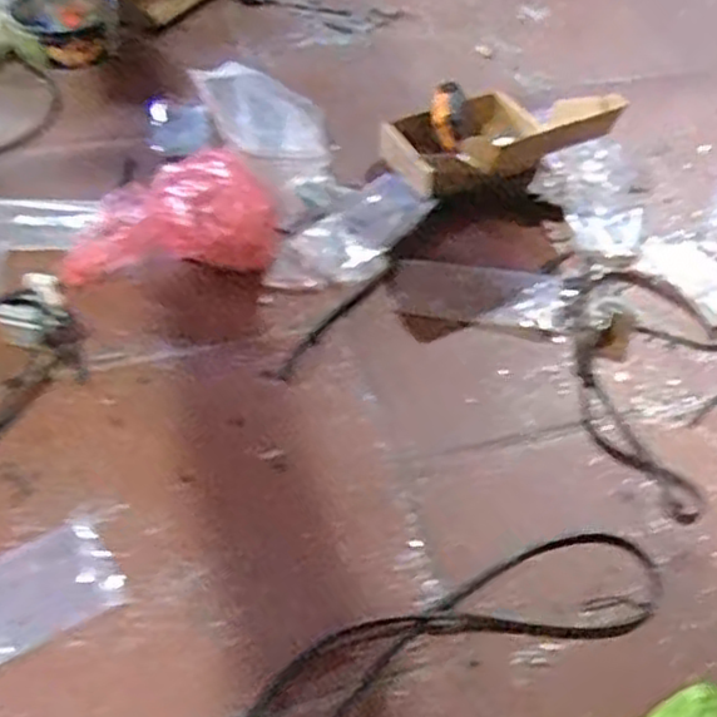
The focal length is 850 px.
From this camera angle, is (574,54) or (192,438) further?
(574,54)

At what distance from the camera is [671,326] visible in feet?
3.130

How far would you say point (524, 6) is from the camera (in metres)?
1.482

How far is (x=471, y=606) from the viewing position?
2.384 feet

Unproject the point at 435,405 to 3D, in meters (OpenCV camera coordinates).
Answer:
(0.082, 0.049, 0.875)

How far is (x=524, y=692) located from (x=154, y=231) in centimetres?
59.7

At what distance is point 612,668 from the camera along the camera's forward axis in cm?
68.2

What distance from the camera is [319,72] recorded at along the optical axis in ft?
4.316

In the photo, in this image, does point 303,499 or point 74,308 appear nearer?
point 303,499

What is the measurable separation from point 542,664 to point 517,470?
0.199 metres

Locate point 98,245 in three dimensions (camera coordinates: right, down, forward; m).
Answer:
(-0.283, -0.124, 0.958)

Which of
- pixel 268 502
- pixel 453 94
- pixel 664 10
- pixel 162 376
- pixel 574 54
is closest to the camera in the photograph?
pixel 268 502

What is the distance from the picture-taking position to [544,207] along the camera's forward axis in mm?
1099

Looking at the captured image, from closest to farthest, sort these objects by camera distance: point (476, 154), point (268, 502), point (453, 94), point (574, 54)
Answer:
point (268, 502), point (476, 154), point (453, 94), point (574, 54)

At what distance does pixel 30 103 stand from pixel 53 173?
0.153m

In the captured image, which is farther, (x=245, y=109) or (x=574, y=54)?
(x=574, y=54)

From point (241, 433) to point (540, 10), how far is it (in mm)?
1020

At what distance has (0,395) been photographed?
861mm

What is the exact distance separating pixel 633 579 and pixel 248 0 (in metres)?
1.145

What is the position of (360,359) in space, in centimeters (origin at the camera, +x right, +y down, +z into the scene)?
(0.4, 0.1, 91.6)

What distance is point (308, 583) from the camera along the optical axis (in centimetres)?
74.4

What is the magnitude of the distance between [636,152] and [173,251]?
0.638 metres

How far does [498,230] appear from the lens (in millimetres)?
1066
